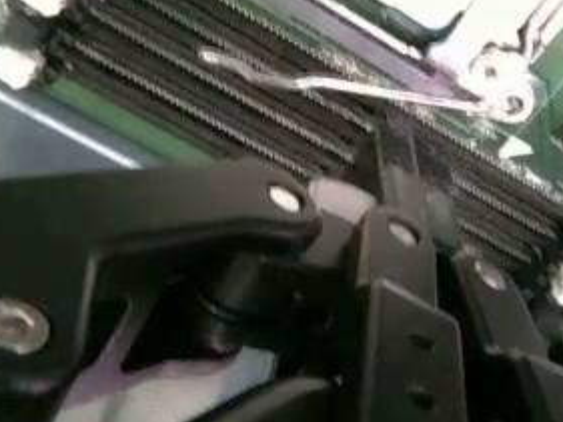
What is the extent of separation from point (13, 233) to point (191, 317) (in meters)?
0.03

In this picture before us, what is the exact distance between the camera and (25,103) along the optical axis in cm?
20.1

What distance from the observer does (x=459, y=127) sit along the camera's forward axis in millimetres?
198

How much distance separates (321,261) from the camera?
4.37 inches

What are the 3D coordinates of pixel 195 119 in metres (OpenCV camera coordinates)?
(-0.021, -0.023, 0.203)

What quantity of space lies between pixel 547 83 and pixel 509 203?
0.111 feet

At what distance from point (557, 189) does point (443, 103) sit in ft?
0.13

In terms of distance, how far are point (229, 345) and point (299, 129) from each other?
102mm

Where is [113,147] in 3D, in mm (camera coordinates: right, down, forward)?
(-43, -16, 207)

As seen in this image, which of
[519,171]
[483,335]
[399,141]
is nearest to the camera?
[483,335]

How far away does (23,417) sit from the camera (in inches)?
2.77

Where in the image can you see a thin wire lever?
[339,85]

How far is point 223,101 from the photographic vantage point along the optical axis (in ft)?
0.65

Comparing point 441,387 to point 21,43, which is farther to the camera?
point 21,43

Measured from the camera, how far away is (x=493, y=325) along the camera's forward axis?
107 mm

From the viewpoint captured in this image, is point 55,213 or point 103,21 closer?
point 55,213

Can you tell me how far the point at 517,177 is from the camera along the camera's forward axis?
20.6 centimetres

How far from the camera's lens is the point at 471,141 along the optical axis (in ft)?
0.66
